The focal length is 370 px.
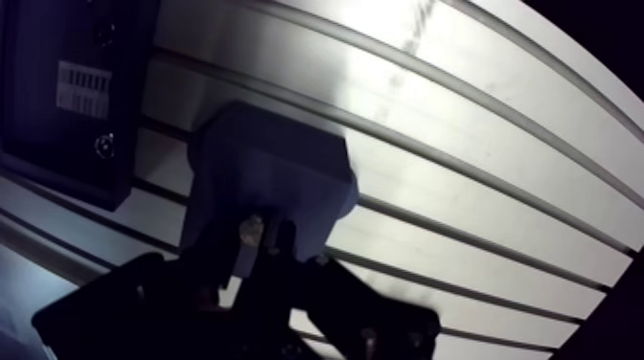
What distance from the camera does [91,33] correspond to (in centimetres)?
19.7

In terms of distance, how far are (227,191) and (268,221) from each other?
25 mm

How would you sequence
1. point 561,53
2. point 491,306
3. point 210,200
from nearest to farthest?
point 210,200 → point 561,53 → point 491,306

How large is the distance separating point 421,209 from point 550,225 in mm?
122

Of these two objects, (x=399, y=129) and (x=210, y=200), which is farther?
(x=399, y=129)

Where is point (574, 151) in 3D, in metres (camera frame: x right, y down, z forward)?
(0.204, -0.030, 0.239)

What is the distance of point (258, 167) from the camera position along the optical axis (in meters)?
0.17

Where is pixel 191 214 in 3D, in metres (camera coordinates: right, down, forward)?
(-0.066, 0.013, 0.183)

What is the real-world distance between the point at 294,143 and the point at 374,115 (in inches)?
2.45

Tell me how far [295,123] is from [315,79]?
0.099 ft

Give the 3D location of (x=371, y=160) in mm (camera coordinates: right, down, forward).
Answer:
(35, -20, 243)

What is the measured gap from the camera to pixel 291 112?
23.0cm

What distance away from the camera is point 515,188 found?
255 mm

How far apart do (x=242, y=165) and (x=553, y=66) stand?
0.22 m

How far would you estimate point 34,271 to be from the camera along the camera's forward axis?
0.947 ft

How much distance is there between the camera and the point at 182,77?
22.0cm

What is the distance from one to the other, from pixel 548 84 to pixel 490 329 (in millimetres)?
239

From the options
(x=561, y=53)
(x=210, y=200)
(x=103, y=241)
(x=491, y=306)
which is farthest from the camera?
(x=491, y=306)

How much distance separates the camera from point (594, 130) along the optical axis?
224 mm

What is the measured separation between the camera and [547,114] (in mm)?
222

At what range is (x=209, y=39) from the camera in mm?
209

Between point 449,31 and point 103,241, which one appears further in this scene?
point 103,241

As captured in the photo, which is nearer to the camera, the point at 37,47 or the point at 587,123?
the point at 37,47
